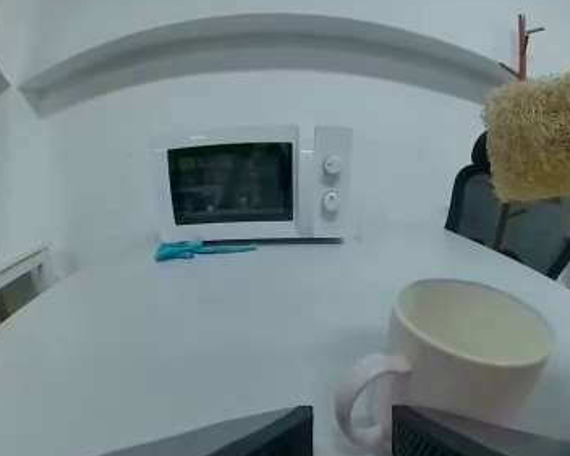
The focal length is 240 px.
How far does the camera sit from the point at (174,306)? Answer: 0.309 m
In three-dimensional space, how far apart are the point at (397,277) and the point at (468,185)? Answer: 0.638 m
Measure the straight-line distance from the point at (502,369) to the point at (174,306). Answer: 0.342 m
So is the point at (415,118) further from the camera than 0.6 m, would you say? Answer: yes
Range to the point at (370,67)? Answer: 0.885 m
